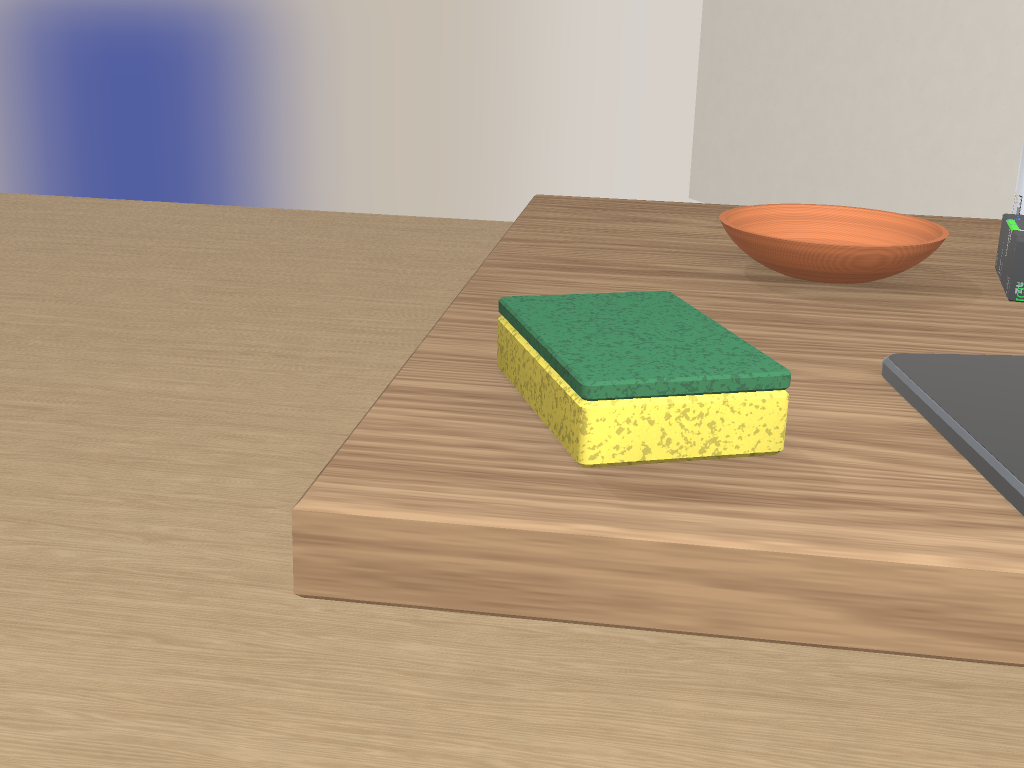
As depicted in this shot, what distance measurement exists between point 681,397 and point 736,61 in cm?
523.2

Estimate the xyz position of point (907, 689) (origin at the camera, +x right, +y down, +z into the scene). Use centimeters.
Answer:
(56.9, 43.9, 183.9)

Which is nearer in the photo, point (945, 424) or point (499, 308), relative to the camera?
point (945, 424)

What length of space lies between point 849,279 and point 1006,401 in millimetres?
193

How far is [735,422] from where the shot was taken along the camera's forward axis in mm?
391

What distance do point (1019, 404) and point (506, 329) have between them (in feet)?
0.58

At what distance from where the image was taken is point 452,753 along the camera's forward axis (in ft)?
5.43

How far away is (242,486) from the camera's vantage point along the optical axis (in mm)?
2474

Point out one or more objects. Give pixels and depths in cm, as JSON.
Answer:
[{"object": "bowl", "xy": [832, 230], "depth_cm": 68.8}]

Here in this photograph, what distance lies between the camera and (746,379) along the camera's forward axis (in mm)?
387

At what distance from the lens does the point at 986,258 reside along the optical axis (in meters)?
0.69

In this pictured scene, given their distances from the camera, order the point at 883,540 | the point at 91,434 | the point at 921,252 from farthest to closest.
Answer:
the point at 91,434 > the point at 921,252 > the point at 883,540

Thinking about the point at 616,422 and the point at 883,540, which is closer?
the point at 883,540

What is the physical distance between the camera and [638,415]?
0.38 meters

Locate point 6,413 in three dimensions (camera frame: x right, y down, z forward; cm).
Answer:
(-111.7, 6.5, 282.6)

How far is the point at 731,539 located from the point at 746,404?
62mm

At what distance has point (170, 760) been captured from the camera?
63.91 inches

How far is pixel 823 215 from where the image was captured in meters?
0.69
